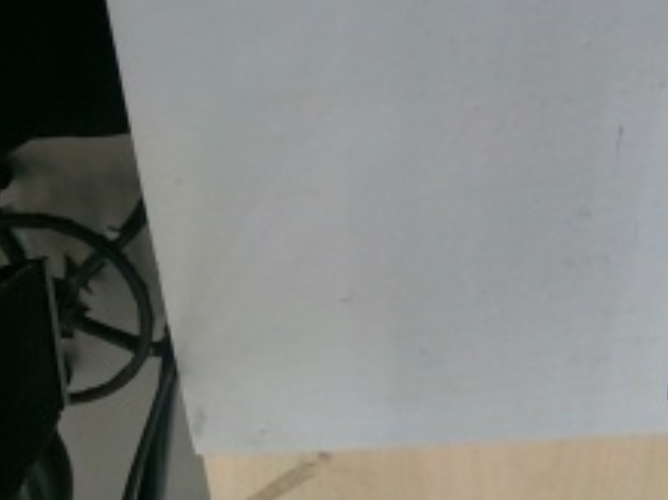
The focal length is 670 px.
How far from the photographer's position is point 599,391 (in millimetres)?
397

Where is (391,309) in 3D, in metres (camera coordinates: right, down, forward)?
(0.031, 0.033, 0.370)

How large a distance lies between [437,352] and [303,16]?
0.647 feet

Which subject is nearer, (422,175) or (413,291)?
(422,175)

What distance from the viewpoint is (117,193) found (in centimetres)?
109.7

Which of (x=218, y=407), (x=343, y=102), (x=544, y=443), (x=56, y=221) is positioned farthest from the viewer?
(x=56, y=221)

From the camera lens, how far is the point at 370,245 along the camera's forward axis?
1.161ft

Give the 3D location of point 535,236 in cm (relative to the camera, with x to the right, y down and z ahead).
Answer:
(10.5, -0.7, 35.5)

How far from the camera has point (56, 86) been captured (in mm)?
398

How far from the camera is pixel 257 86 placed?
0.317m

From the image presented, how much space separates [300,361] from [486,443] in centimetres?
12.7

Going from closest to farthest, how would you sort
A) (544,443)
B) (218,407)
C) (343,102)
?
(343,102) < (218,407) < (544,443)

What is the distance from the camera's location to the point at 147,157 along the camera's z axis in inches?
12.93

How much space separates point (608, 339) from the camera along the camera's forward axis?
38.3 cm

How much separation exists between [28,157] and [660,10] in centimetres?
99.9

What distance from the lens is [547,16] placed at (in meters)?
0.310

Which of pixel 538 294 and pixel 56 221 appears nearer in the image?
pixel 538 294

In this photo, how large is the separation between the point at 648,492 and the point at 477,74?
0.323 meters

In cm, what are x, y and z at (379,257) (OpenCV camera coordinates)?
(2.4, 0.4, 35.7)

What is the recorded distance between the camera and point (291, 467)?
1.466 ft

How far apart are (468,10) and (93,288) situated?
1009mm

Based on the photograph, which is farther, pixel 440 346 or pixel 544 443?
pixel 544 443
